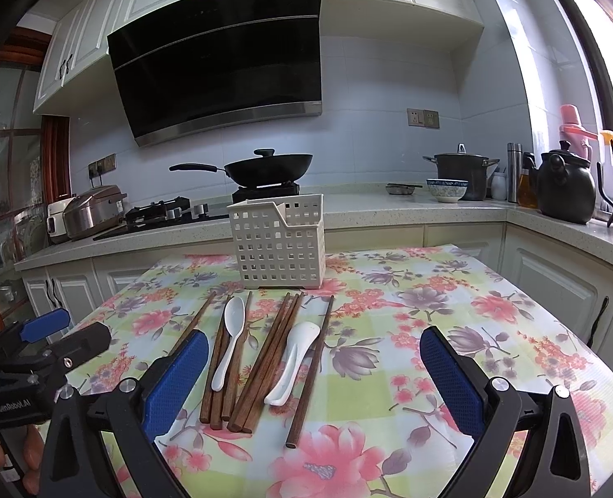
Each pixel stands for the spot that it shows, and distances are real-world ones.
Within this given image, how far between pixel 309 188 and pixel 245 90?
0.532 metres

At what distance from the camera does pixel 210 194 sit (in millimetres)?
1158

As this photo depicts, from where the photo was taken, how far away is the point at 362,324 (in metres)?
0.307

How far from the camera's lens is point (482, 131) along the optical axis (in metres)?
0.883

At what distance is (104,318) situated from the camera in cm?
34.7

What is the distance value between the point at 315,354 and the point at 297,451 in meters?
0.119

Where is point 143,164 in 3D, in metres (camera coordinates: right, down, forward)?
(-0.872, -0.459, 1.100)

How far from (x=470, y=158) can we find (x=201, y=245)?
0.844 metres

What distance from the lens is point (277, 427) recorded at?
0.554ft

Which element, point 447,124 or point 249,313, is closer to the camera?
point 249,313

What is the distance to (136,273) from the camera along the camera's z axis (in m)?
0.650

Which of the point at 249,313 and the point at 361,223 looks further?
the point at 361,223

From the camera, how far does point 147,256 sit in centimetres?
63.0

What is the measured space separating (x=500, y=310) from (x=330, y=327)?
0.812 ft

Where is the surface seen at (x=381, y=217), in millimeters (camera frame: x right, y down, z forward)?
(176, -75, 578)

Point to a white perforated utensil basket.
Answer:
(278, 243)

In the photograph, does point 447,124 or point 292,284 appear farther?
point 447,124

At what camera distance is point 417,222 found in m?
0.583
